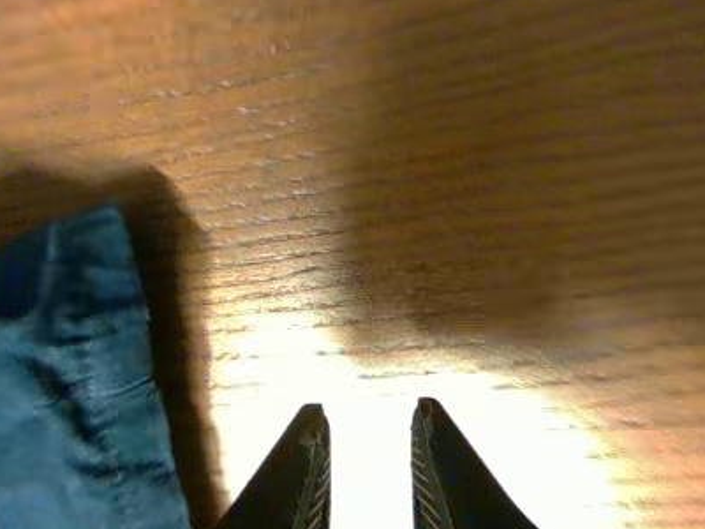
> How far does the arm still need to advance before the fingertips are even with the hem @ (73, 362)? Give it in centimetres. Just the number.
2.5
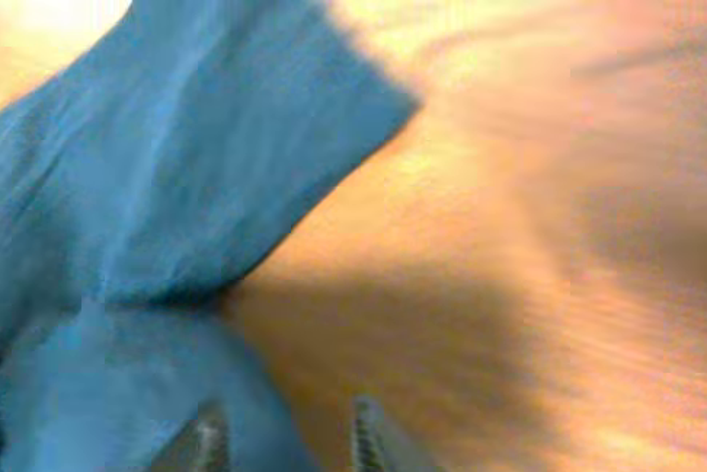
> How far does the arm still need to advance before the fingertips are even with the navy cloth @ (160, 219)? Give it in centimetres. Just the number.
27.7
